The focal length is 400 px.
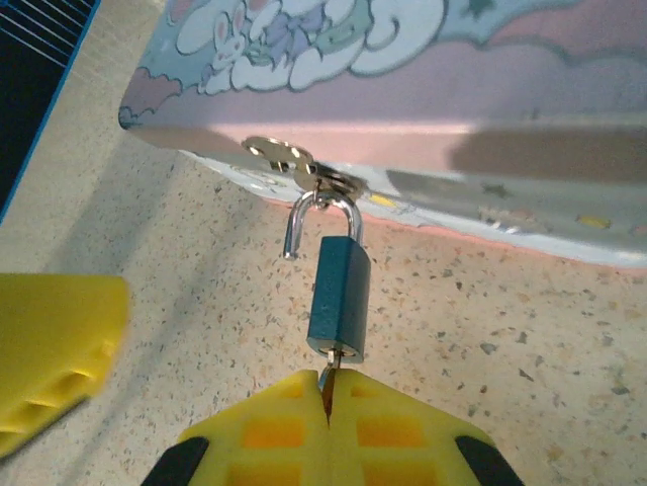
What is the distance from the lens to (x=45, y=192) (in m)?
0.438

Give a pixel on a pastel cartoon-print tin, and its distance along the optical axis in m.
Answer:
[403,92], 0.067 m

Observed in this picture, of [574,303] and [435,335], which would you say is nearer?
[574,303]

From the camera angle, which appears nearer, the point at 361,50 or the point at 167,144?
the point at 361,50

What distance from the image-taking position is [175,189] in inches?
10.20

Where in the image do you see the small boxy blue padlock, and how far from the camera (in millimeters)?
(339, 304), 86 millimeters

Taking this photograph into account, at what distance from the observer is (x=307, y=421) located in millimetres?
69

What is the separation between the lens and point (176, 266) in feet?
0.755

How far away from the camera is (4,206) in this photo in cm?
57.7

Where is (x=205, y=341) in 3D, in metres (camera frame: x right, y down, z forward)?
(-0.058, 0.046, 0.193)

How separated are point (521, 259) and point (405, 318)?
0.134 ft

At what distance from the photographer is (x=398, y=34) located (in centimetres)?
7.1

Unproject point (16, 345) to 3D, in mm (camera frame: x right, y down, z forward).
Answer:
(-85, 27, 108)

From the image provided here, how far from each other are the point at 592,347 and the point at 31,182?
59.3cm

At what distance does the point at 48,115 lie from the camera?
1.974ft

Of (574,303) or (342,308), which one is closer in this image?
(342,308)

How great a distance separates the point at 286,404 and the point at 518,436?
0.225 feet

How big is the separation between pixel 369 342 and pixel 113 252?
0.225 metres

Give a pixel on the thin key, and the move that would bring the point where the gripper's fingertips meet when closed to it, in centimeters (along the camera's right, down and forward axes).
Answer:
[327,380], offset (-0.1, -0.6, -0.7)

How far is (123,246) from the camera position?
0.279m
